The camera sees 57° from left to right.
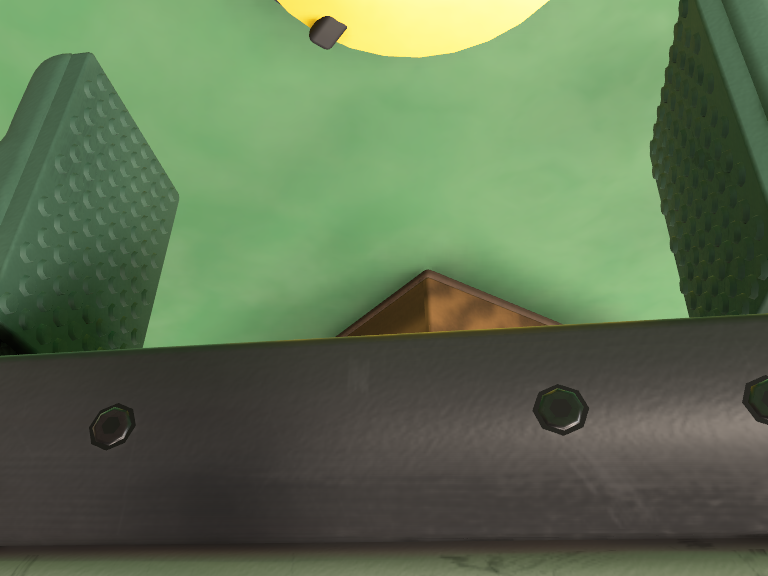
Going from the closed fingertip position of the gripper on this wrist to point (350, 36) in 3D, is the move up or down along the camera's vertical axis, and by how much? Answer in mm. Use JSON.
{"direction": "up", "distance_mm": 44}

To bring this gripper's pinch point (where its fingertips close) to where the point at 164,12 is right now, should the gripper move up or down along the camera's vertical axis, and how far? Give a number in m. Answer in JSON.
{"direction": "up", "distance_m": 0.069}

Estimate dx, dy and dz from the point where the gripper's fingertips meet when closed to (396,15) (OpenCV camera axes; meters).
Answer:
(0.003, -0.044, 0.072)

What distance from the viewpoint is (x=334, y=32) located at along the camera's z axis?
0.687 feet

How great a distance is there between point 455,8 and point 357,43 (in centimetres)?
3.5

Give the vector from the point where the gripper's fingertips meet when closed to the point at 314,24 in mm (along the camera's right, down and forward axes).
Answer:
(-22, -46, 84)

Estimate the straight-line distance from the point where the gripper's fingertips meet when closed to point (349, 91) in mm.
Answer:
175

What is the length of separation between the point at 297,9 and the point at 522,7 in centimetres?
6.6

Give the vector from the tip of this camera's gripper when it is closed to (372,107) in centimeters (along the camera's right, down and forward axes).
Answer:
(-0.6, -4.4, 17.5)

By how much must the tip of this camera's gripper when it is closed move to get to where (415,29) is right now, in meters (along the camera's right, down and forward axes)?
(0.008, -0.042, 0.078)

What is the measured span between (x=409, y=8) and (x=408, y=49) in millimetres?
24

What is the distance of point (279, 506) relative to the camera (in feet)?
0.20

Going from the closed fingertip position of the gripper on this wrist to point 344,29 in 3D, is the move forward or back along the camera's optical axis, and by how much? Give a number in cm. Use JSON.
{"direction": "forward", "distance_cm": 8.2}

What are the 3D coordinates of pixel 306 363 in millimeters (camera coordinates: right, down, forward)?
(-8, 7, 70)

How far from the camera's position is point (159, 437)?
0.07m

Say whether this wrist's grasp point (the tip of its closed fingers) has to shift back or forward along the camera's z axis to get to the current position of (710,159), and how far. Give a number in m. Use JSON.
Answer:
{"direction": "back", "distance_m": 0.028}

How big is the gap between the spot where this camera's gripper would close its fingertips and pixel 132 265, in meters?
0.06

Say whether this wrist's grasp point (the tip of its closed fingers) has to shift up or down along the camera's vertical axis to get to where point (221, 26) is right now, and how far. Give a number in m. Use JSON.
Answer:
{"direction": "up", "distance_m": 0.066}

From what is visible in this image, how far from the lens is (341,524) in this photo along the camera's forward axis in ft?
0.20

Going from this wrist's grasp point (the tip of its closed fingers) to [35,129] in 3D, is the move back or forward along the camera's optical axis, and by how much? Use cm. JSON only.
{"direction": "back", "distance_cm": 1.9}
